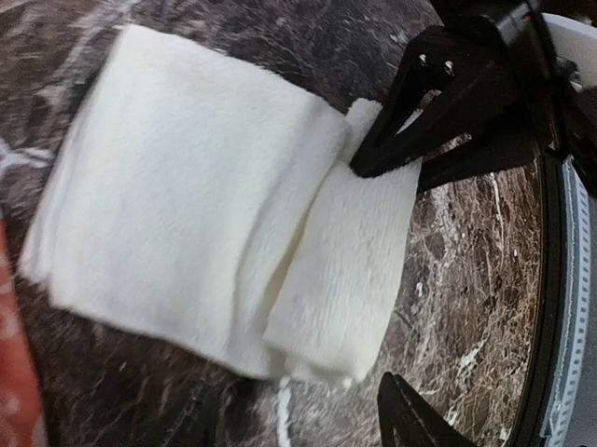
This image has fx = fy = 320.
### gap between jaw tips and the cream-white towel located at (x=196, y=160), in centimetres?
9.8 centimetres.

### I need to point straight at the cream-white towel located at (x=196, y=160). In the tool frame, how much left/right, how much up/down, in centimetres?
4.2 centimetres left and 5.9 centimetres up.

